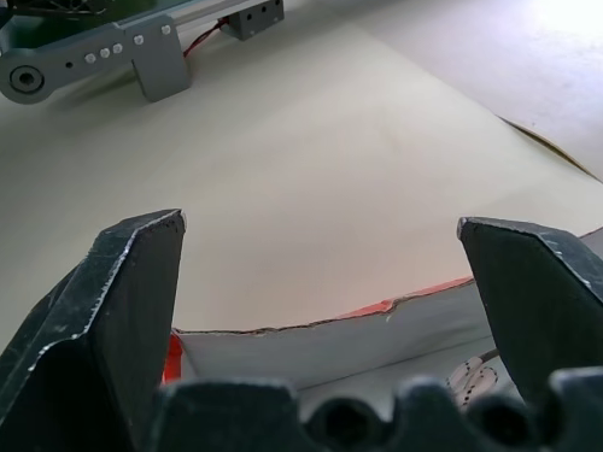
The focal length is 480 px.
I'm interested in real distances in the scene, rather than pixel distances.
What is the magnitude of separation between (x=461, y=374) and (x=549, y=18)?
1.261ft

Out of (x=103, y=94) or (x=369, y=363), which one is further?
(x=103, y=94)

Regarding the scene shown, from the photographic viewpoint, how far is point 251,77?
406mm

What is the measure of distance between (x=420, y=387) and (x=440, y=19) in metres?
0.471

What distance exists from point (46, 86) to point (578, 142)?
0.371m

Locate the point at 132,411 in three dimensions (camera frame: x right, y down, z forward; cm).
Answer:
(-2.3, 2.5, 6.6)

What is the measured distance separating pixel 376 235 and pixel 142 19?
0.791 ft

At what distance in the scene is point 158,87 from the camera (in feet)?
1.257

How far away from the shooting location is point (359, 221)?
0.288m

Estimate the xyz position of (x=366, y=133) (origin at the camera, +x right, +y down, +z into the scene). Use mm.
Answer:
(47, -68, 345)

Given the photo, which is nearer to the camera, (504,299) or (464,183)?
(504,299)

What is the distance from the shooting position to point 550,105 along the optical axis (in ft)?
1.150

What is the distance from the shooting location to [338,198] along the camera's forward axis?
0.995ft

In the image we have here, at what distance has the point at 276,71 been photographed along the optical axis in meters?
0.411

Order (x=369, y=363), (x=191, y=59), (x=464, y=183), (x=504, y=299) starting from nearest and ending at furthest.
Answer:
(x=504, y=299) < (x=369, y=363) < (x=464, y=183) < (x=191, y=59)

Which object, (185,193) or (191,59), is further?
(191,59)

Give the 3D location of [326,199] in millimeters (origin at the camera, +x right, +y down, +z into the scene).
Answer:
(16, -17, 303)

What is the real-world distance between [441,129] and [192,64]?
231 mm

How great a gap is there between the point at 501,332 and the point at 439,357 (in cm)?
13.5

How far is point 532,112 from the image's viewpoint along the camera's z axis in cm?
34.7

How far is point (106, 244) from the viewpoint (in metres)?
0.073

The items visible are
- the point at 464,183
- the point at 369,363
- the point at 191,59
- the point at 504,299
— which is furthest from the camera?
the point at 191,59

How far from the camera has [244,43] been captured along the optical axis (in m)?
0.445
